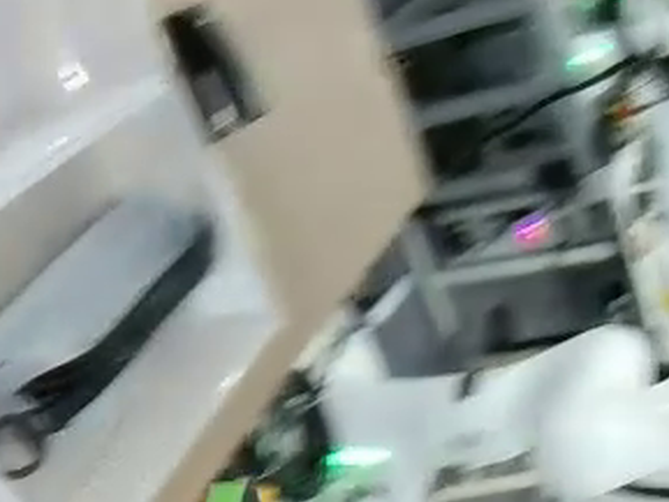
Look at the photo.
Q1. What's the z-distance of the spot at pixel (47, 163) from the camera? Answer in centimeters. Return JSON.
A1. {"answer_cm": 49.6}

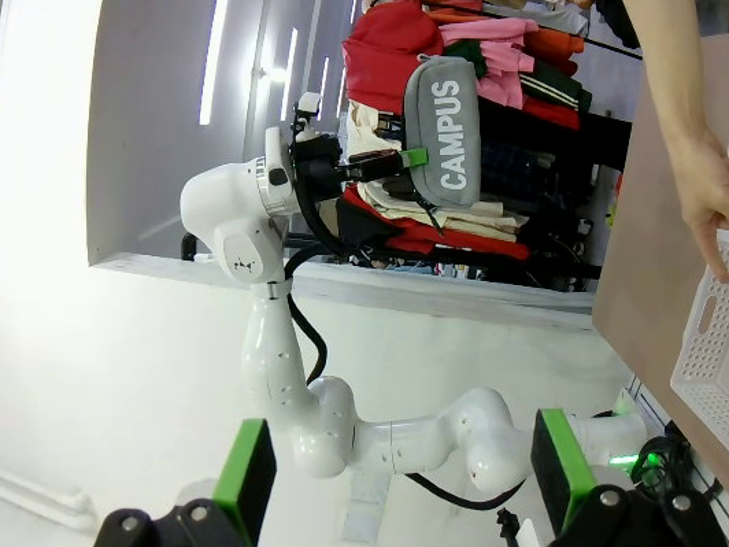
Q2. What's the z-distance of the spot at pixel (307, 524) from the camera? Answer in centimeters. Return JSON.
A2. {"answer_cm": 227.1}

